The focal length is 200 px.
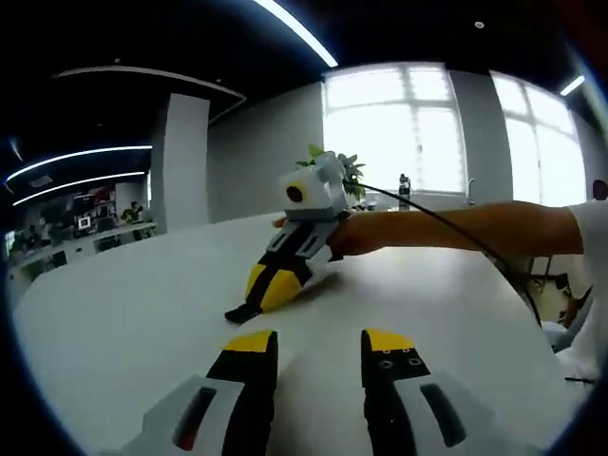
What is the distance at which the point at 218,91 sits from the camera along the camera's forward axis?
6.909ft

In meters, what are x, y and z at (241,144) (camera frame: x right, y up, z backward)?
(-1.070, 1.407, -2.676)

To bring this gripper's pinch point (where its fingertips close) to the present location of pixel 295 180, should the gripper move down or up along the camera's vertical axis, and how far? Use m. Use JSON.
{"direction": "up", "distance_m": 0.121}

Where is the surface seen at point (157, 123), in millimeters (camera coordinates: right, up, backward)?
(-2164, 1589, -1825)

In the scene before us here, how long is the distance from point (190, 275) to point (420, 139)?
241.2 centimetres

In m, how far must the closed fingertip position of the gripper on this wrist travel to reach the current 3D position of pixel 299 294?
0.10

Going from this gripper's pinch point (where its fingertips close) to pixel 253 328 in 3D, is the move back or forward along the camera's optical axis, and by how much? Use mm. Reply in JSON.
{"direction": "forward", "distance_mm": 32}

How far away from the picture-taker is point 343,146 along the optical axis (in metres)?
2.26

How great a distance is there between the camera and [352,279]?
252 millimetres

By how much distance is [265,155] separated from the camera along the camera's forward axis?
254.9 centimetres

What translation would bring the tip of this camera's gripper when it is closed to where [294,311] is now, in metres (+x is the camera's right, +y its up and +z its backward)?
(-0.014, -0.019, -0.060)

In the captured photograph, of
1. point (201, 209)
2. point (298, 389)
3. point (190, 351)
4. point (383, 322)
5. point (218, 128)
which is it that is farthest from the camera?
point (218, 128)

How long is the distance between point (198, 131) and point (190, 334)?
2.92m

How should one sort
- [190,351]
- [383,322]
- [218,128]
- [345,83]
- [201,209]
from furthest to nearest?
[218,128] → [201,209] → [345,83] → [383,322] → [190,351]

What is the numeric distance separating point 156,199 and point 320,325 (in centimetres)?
287.8

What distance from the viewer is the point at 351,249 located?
0.27 m

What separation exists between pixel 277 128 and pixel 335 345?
9.159 ft

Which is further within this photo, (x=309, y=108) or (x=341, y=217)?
(x=309, y=108)

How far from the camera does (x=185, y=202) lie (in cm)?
220.5

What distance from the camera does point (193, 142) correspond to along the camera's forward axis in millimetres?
2125

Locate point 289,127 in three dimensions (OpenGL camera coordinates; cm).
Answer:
(-30.6, 144.1, -234.0)

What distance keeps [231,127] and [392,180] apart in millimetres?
2565

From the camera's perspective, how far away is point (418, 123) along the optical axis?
179.8cm

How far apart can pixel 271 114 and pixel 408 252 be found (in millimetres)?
2806

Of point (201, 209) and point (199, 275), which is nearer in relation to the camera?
point (199, 275)

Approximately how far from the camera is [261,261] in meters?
0.23

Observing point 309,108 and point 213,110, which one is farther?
point 213,110
